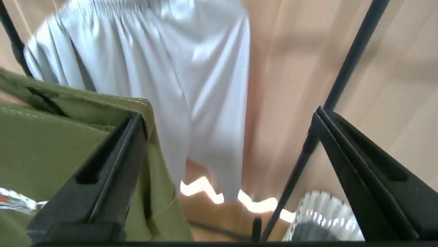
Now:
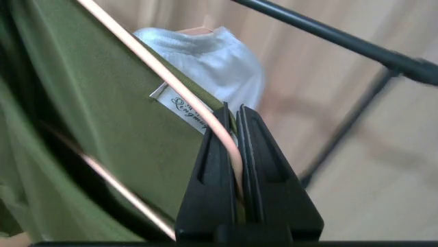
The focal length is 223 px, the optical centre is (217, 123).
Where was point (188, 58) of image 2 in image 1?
[144, 14]
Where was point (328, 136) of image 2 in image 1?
[339, 68]
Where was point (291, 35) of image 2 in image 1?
out of view
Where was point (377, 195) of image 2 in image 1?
[406, 120]
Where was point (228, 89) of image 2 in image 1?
[211, 44]
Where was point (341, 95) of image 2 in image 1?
[345, 15]
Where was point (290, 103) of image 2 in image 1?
[287, 42]
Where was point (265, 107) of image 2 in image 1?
[260, 55]
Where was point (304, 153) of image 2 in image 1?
[315, 95]
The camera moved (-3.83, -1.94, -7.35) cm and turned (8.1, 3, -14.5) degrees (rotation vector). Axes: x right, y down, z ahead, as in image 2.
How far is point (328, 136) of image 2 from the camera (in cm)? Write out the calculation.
In image 1: (339, 68)
Lens distortion: small
Corrected for the turn = (339, 68) rotated by (-8.1, -3, 14.5) degrees = (328, 130)
Shift in y = 130 − 136 = -6 px, too small to triangulate
Depth ≈ 76.6 cm
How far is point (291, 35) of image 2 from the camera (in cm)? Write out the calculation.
In image 1: out of view, so can't triangulate
Depth ≈ 66.0 cm
